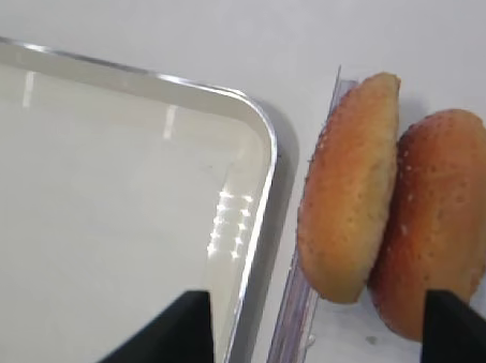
Can you tell me the distance from the gripper's fingers to the white rectangular tray at pixel [120, 179]? Report lengths in cm. Format: JSON Answer: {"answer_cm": 19.4}
